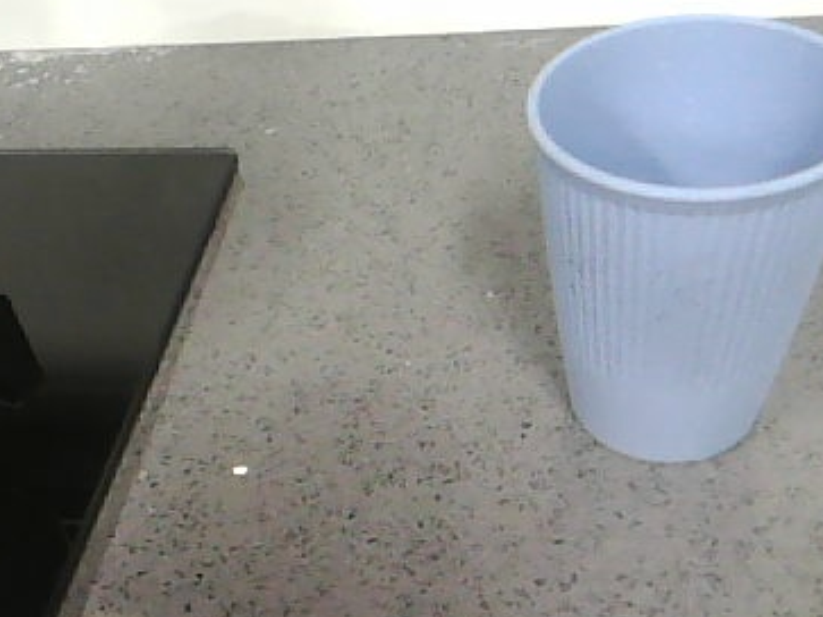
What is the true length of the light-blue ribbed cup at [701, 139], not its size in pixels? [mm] Probably 116 mm.
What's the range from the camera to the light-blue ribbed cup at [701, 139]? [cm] The light-blue ribbed cup at [701, 139] sits about 29.4 cm away.
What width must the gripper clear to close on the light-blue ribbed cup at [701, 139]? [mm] About 73 mm.
